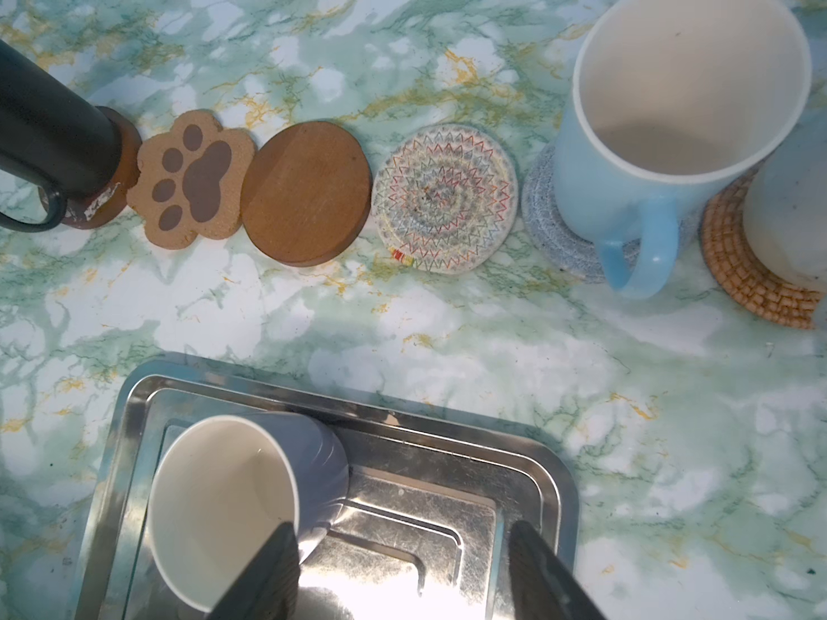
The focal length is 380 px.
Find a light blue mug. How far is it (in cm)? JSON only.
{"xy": [691, 73], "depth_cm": 18.2}
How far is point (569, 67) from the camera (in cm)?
27.6
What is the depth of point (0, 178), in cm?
37.7
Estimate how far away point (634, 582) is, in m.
0.220
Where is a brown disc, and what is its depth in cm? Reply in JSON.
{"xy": [306, 192], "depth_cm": 29.5}
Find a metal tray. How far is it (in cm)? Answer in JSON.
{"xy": [403, 604], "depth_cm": 24.3}
